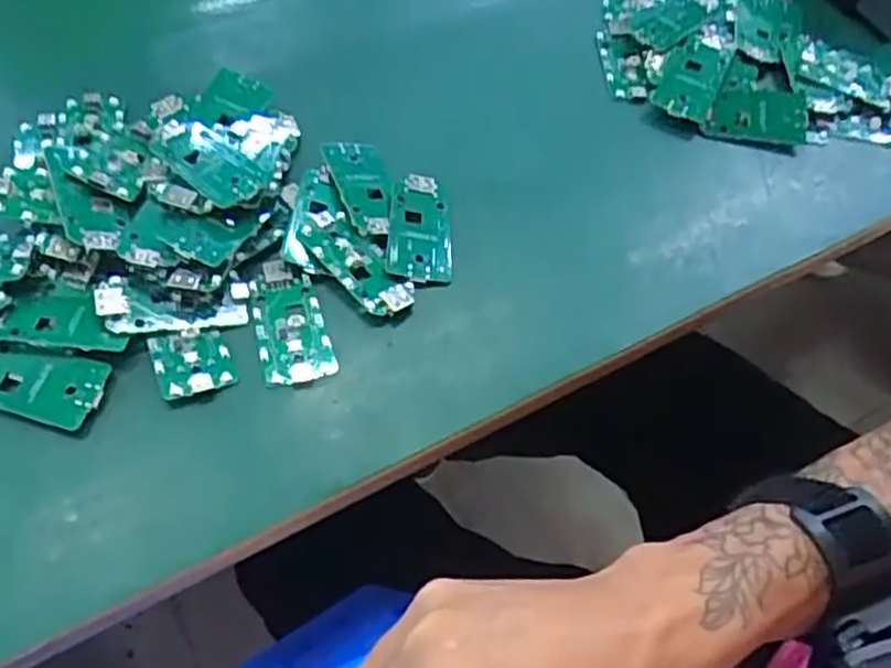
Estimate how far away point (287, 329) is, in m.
0.359
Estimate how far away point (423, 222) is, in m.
0.392
